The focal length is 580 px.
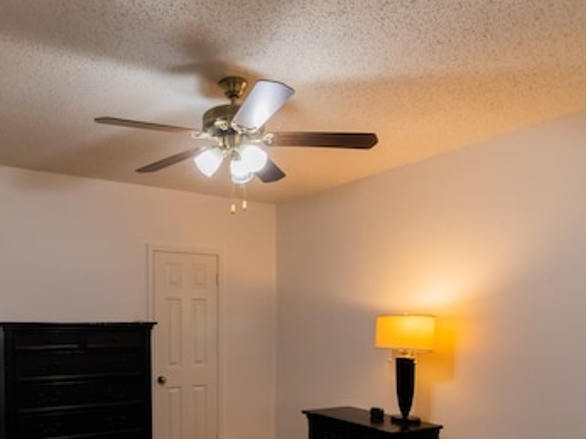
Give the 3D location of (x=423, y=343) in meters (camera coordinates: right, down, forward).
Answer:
(0.78, 0.76, 3.68)

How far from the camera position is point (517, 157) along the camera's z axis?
142 inches

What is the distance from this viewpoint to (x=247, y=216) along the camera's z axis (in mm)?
5389

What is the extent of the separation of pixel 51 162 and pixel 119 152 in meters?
0.62

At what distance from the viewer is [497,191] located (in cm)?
370

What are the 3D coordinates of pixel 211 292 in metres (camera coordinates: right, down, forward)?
(-0.73, 0.65, 5.09)

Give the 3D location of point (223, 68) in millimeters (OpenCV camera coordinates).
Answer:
(-306, -653, 2495)

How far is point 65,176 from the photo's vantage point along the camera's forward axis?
433cm

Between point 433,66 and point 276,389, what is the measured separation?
142 inches

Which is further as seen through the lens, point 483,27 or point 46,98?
point 46,98

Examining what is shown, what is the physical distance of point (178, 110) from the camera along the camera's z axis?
2986 mm

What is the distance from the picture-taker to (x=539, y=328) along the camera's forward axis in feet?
11.2

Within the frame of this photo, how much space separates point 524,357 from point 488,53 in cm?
180

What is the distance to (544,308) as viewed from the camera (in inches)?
134

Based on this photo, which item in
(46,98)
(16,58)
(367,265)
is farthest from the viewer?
(367,265)

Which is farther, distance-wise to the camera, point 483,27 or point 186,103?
point 186,103

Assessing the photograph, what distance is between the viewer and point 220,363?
16.6ft

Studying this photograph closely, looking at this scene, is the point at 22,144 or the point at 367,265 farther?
the point at 367,265

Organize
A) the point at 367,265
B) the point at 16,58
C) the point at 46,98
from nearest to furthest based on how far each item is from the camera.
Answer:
1. the point at 16,58
2. the point at 46,98
3. the point at 367,265

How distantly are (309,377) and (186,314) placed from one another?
1173 mm

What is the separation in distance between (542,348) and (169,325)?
109 inches

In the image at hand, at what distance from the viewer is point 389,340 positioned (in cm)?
380

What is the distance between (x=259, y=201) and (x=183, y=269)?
100 centimetres
